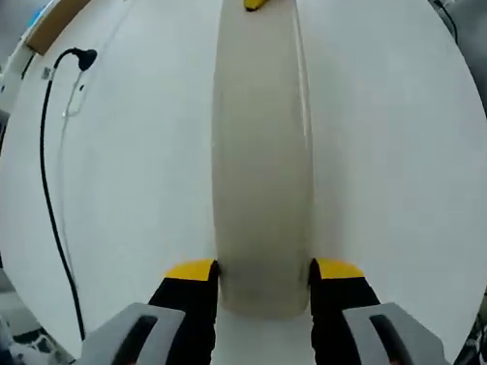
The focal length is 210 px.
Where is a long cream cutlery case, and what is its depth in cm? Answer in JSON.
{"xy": [260, 146], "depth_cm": 10.6}
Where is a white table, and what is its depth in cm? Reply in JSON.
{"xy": [404, 146], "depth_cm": 15.9}
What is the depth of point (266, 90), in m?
0.108
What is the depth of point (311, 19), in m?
0.187
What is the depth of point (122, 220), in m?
0.151
